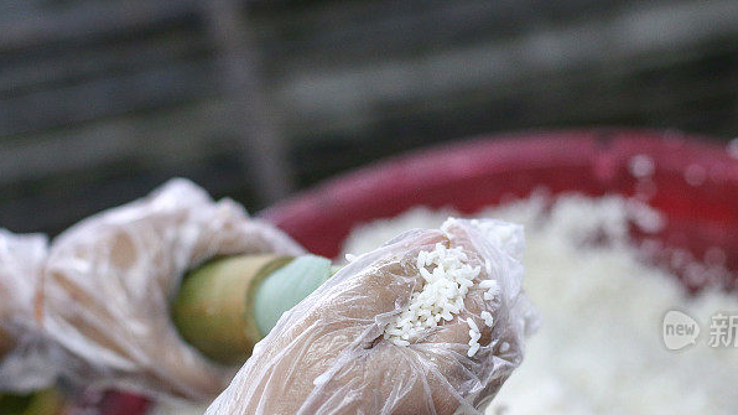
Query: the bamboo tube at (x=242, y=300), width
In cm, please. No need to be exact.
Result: That'd be about 5 centimeters.
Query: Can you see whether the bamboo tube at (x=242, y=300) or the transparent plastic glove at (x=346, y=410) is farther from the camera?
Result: Farther: the bamboo tube
